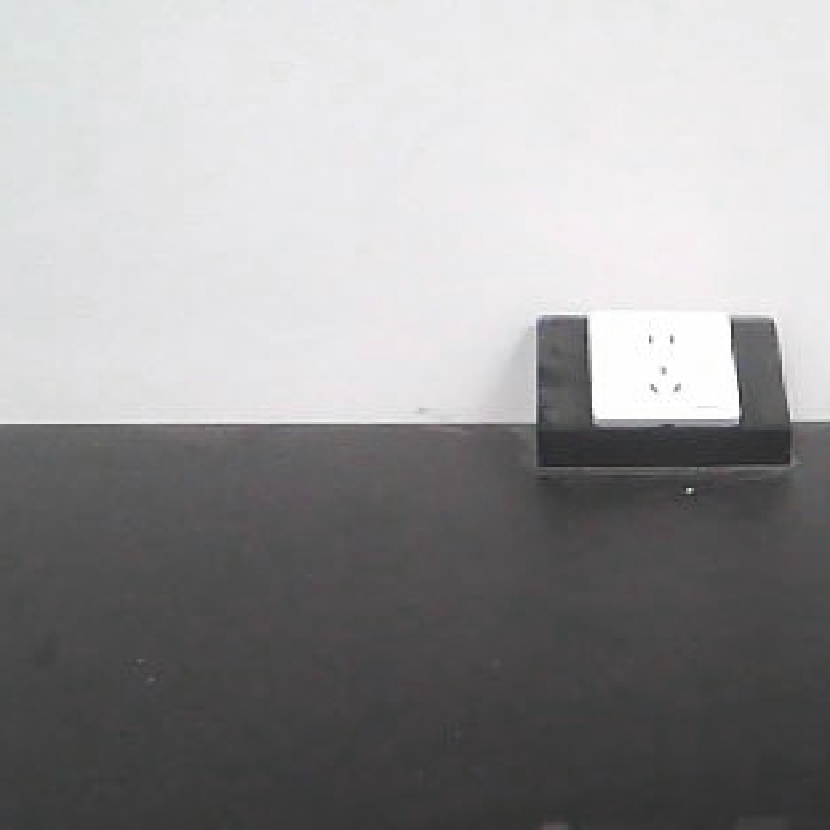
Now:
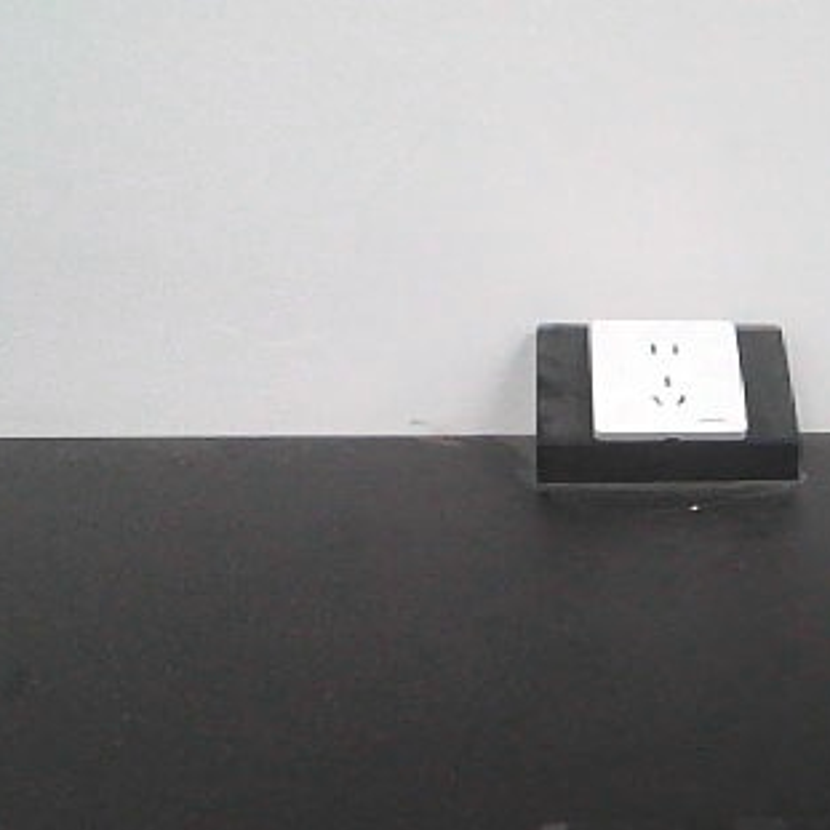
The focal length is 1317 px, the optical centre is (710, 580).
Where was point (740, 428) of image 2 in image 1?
[734, 415]
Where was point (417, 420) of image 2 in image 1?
[420, 409]
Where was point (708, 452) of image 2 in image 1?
[704, 438]
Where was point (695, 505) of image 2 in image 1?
[690, 488]
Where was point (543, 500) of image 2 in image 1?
[544, 484]
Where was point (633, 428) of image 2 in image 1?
[631, 415]
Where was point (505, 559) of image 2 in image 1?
[507, 540]
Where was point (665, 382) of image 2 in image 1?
[662, 371]
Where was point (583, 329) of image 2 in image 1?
[581, 320]
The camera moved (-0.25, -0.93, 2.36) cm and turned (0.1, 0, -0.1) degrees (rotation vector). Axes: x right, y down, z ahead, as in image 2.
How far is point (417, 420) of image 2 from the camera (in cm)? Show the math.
Match in image 1: (420, 409)
Lens distortion: small
Without the rotation = (420, 409) rotated by (-0.1, 0, 0.1) degrees = (420, 411)
Parallax in y = 411 - 420 = -9 px, too small to triangulate
Depth ≈ 79.9 cm
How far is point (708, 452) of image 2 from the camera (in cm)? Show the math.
Match in image 1: (704, 438)
Lens distortion: small
Without the rotation = (704, 438) rotated by (-0.1, 0, 0.1) degrees = (704, 440)
Parallax in y = 440 - 452 = -12 px
Pixels from centre = 440 - 580 = -140 px
Depth = (focal length × move down - pixels from centre × move ahead) / parallax = (1317 × (-0.93) - (-140) × 2.36) / (-12) = (-1224.81 - (-330.4)) / (-12) = -894.41 / (-12) = 74.5 cm
